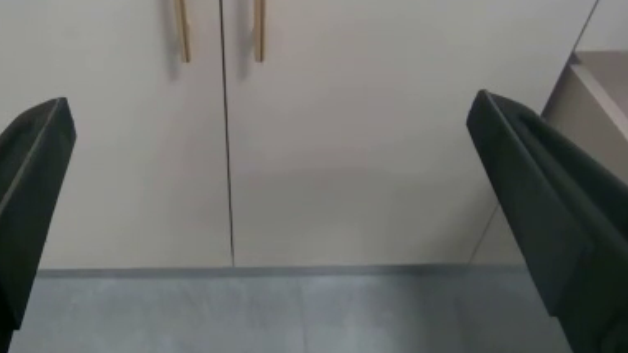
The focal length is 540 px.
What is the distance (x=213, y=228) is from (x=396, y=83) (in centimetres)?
37.1

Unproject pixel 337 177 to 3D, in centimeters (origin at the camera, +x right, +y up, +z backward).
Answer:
(3.1, -0.1, -78.1)

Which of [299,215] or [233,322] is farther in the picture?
[233,322]

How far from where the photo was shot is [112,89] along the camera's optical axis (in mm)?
611

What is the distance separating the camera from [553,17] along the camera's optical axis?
62.1 cm

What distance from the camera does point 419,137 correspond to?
2.423ft

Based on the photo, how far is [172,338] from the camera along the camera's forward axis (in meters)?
0.932

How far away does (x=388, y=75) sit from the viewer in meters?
0.650

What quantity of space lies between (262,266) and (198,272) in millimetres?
158

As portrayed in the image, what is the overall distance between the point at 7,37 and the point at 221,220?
16.30 inches

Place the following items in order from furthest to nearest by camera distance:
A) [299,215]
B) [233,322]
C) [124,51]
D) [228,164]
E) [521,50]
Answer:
[233,322]
[299,215]
[228,164]
[521,50]
[124,51]

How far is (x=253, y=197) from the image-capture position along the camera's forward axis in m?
0.794

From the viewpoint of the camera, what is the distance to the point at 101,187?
734 millimetres

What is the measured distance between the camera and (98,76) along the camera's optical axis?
593 mm

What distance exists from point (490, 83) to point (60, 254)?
2.302 feet

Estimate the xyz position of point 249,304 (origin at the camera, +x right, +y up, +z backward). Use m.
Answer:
(-0.121, -0.237, -0.993)

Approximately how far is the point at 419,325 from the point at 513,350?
0.162 m

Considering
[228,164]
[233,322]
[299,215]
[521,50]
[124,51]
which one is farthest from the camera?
[233,322]

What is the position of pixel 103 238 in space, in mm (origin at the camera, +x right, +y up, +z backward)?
(-340, -102, -825)

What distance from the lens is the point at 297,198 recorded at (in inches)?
31.75

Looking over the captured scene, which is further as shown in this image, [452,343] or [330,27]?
[452,343]

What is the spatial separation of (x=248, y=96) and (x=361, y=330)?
0.528 metres

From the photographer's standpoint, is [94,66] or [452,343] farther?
[452,343]
